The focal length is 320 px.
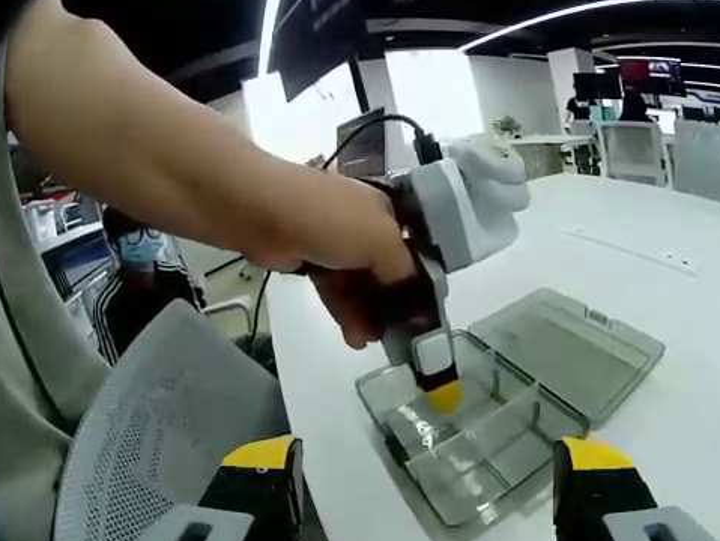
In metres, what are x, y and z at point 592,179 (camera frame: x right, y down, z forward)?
(0.842, -0.371, 0.915)

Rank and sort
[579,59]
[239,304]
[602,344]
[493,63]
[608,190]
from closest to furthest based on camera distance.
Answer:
[602,344], [608,190], [239,304], [579,59], [493,63]

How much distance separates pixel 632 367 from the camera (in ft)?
0.625

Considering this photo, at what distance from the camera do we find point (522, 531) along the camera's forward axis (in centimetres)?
13.3

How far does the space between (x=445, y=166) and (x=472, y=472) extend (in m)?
0.215

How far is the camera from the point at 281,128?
3.876 metres

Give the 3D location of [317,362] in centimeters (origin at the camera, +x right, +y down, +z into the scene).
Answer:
(-5.6, 11.7, 39.3)

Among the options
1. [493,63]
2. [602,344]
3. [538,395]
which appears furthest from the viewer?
[493,63]

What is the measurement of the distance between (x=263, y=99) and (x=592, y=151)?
4.208 meters

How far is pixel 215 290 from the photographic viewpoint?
3.679 metres

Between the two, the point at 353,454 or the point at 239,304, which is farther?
the point at 239,304

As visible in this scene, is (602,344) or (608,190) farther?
(608,190)

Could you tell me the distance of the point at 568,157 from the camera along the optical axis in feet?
10.255

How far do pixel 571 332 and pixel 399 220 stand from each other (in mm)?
222

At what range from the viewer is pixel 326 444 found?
0.265 metres

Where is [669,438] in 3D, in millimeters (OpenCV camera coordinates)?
(234, 127, 128)

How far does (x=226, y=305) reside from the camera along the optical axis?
4.101 feet

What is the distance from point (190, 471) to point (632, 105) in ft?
8.698

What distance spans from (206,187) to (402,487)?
0.785 feet

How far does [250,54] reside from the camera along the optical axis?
3.179m

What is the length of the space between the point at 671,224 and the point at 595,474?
730mm

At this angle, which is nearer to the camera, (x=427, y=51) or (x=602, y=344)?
(x=602, y=344)

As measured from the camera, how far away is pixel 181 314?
0.319m
